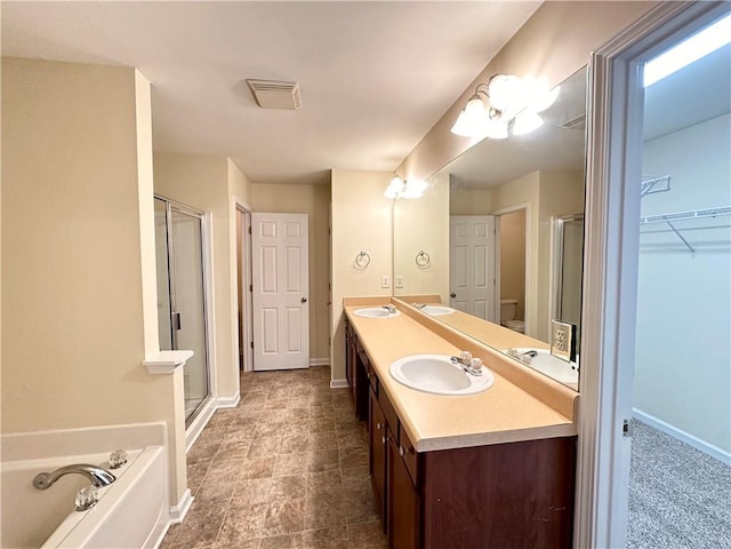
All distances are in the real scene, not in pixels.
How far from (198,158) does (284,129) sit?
108cm

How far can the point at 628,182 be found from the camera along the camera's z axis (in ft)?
3.06

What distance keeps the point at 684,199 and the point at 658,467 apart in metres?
1.79

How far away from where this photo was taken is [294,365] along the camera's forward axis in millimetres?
4012

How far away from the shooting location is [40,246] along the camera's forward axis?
1.50m

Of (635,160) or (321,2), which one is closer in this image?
(635,160)

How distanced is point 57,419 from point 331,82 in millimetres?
2197

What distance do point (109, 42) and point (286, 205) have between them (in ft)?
8.65

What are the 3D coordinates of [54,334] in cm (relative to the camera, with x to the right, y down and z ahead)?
(-151, 29, 153)

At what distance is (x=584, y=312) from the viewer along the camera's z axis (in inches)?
39.7

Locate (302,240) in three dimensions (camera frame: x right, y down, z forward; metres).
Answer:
(-0.79, -0.42, 3.95)

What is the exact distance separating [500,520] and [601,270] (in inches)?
34.0

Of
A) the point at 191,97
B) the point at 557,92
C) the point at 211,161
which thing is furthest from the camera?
the point at 211,161

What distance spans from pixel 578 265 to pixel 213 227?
9.28ft

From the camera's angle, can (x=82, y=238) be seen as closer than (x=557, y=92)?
No

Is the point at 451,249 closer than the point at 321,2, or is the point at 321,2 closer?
the point at 321,2

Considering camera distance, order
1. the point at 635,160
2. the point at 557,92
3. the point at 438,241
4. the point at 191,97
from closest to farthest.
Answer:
the point at 635,160
the point at 557,92
the point at 191,97
the point at 438,241

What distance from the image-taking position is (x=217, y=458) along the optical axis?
2227mm

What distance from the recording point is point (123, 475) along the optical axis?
55.9 inches

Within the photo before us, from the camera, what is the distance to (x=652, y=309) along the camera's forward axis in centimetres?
241

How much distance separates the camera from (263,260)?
3859 millimetres

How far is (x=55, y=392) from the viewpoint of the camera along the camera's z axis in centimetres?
155

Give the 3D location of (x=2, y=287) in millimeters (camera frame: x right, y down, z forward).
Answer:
(-1681, 61, 1461)
